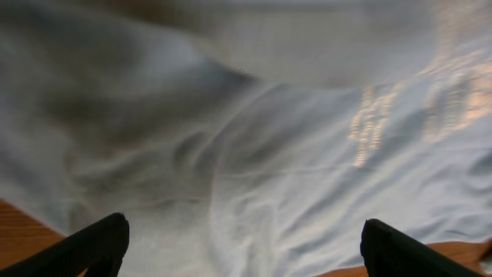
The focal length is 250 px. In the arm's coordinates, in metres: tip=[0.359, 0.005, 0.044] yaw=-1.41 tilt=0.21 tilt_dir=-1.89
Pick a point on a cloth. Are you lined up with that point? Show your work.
Cloth: pixel (247, 165)
Where the gripper would land: (228, 153)
Offset right in the picture ≈ 0.011 m
Offset up in the picture ≈ -0.009 m
Picture right, in the arm's axes = (cos(yaw), sin(yaw)) = (cos(-1.41), sin(-1.41)) = (0.160, -0.987)
Picture up, in the arm's axes = (-sin(yaw), cos(yaw)) = (0.987, 0.160)
Move = offset right × picture right + offset up × picture up = 0.011 × (0.160, -0.987) + (-0.009) × (0.987, 0.160) = (-0.007, -0.012) m
Target = tip + move = (0.359, 0.005) + (-0.007, -0.012) = (0.352, -0.007) m
Distance to move = √((-0.007)² + (-0.012)²) = 0.014 m
Lined up (within 0.02 m)? 0.014 < 0.02, so yes
